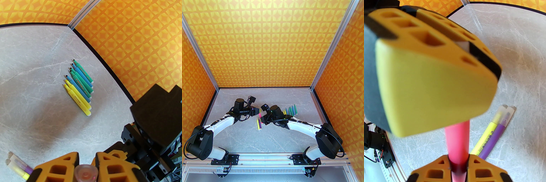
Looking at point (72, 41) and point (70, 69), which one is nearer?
point (70, 69)

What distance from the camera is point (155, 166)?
0.340ft

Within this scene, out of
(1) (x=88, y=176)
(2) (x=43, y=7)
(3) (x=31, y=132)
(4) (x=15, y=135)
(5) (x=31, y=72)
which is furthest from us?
(2) (x=43, y=7)

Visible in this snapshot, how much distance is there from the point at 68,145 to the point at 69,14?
675mm

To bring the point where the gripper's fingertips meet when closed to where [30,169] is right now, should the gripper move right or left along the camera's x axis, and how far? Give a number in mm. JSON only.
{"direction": "left", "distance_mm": 104}

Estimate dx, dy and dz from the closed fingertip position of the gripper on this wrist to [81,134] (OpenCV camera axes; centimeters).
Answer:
(-1.6, 7.0, 22.6)

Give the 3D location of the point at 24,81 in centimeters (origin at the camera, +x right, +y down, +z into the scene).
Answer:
(-17.2, -2.5, 27.5)

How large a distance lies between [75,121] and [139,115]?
269 mm

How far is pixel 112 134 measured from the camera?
408mm

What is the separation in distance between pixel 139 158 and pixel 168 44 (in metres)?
0.639

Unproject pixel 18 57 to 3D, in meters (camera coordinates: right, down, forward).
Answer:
(-0.212, -0.101, 0.296)

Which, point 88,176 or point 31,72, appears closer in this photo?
point 88,176

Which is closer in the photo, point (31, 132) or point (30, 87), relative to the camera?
point (31, 132)

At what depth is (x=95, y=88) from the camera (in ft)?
1.564

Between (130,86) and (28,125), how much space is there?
2.058 feet

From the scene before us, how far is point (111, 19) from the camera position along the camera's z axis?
0.603 metres

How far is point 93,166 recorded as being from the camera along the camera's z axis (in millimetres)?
64

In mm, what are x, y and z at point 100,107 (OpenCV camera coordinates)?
(35, 60, 437)

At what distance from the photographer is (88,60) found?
0.568 m

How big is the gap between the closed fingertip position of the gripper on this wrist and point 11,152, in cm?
17.9

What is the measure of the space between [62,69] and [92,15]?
0.479 m

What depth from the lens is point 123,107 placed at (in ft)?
1.840

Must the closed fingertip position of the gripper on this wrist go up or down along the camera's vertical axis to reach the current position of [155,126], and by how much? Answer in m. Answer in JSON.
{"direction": "up", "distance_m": 0.027}

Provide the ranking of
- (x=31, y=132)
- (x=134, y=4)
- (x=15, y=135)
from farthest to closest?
1. (x=134, y=4)
2. (x=31, y=132)
3. (x=15, y=135)

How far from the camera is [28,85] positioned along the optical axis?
0.279 meters

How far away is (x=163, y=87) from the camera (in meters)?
0.617

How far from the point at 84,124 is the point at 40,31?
0.417 metres
